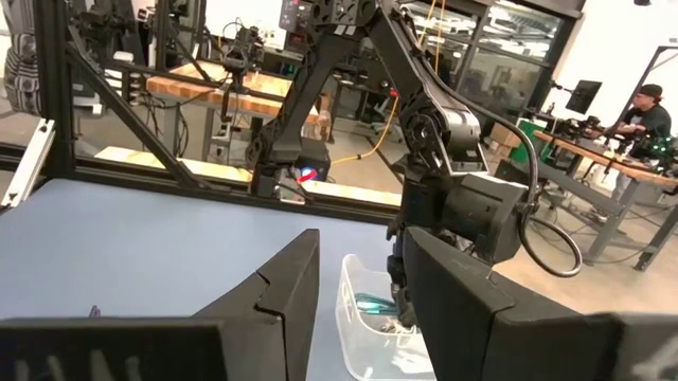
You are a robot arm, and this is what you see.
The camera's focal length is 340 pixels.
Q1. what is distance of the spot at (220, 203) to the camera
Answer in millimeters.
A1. 655 millimeters

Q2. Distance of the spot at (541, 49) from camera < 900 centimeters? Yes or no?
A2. yes

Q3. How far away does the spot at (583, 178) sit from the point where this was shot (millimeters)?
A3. 3328 millimeters

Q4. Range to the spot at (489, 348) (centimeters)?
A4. 6.0 centimeters

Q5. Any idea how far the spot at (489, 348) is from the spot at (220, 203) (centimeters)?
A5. 64.4 centimeters

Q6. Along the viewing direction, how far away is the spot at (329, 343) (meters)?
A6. 0.417 meters

